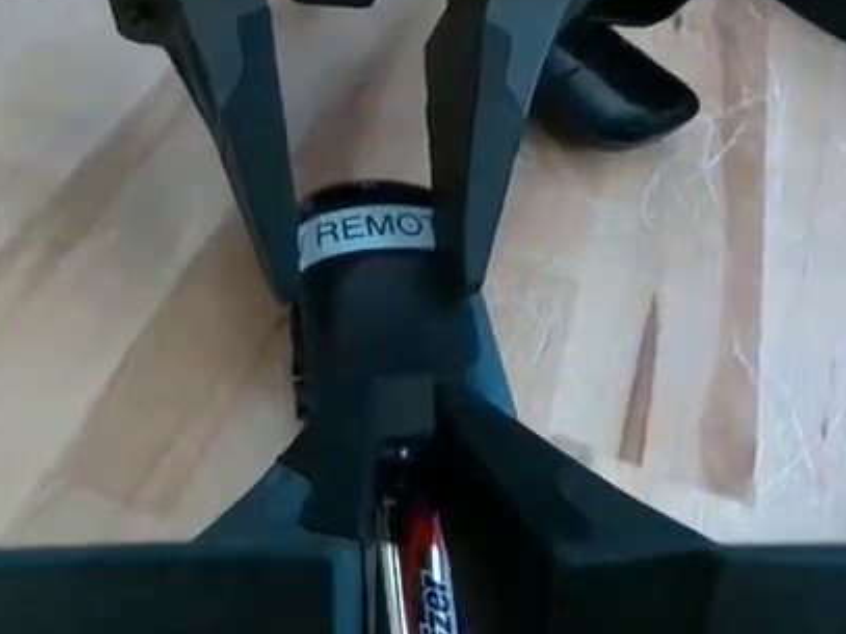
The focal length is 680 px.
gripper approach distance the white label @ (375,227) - 41 mm.
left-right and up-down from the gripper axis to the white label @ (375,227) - 6 mm left; 19 mm up.
